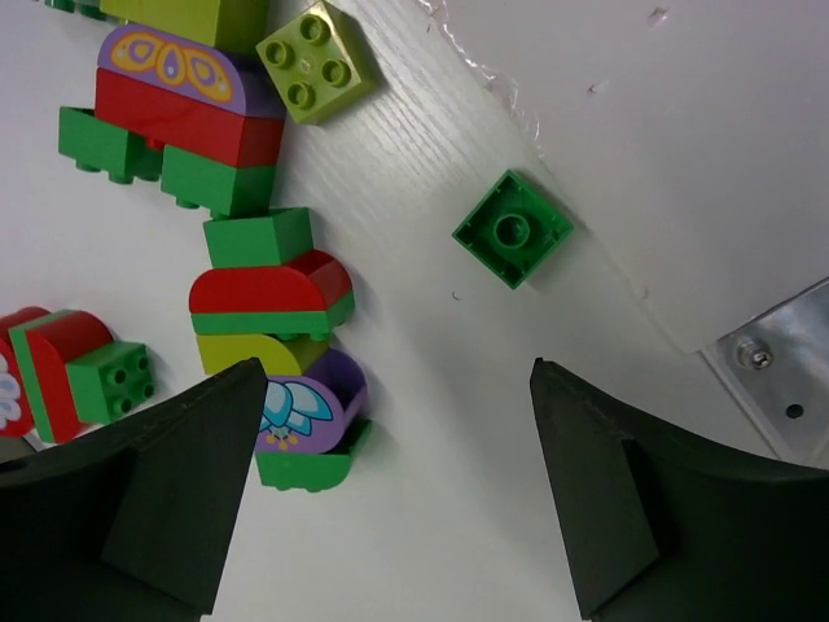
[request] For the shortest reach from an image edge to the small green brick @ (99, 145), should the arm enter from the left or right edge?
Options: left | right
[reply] left
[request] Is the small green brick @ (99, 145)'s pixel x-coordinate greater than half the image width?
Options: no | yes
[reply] no
